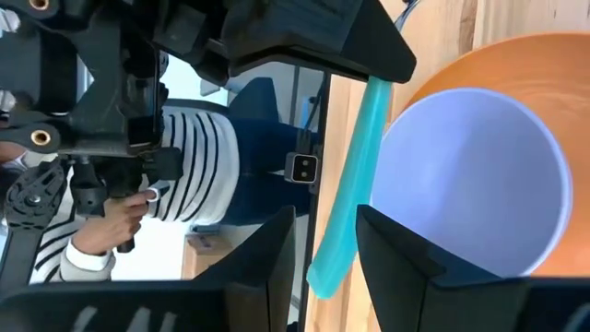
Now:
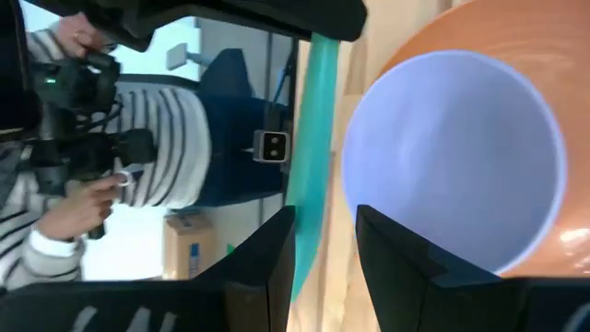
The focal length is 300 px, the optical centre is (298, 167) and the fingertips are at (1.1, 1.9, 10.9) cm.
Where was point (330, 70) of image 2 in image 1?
[382, 105]
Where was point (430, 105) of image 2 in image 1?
[453, 134]
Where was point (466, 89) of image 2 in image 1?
[485, 122]
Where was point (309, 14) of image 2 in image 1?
[367, 61]
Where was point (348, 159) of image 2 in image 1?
[376, 178]
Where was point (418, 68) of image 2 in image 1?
[442, 102]
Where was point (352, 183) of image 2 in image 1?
[378, 199]
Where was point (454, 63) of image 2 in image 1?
[473, 99]
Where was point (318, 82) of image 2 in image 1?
[370, 115]
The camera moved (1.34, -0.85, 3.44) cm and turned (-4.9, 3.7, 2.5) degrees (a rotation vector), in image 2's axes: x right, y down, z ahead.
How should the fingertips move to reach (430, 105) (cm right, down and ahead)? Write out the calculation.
Same point in image 1: (453, 134)
Lens distortion: small
Corrected for the turn = (453, 134) rotated by (4.9, -3.7, -2.5) degrees = (429, 103)
Shift in y = 103 - 105 = -2 px, too small to triangulate
Estimated depth ≈ 23.7 cm
Right of the camera = (x - centre x) * depth / focal length = (430 - 298) * 23.7 / 300 = 10.4 cm
Down from the camera = (y - centre y) * depth / focal length = (105 - 167) * 23.7 / 300 = -4.9 cm
From the fingertips = (right, down, depth) - fingertips = (10.4, -4.9, 23.7) - (1.1, 1.9, 10.9) = (9.3, -6.8, 12.8) cm
Between the fingers? no
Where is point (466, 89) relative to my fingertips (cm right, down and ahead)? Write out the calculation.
Same point in image 1: (485, 122)
Lens distortion: small
Corrected for the turn = (485, 122) rotated by (4.9, -3.7, -2.5) degrees = (459, 90)
Shift in x = 459 - 466 = -7 px, too small to triangulate
Estimated depth ≈ 20.5 cm
Right of the camera = (x - centre x) * depth / focal length = (466 - 298) * 20.5 / 300 = 11.5 cm
Down from the camera = (y - centre y) * depth / focal length = (89 - 167) * 20.5 / 300 = -5.3 cm
From the fingertips = (right, down, depth) - fingertips = (11.5, -5.3, 20.5) - (1.1, 1.9, 10.9) = (10.4, -7.2, 9.6) cm
Between the fingers? no
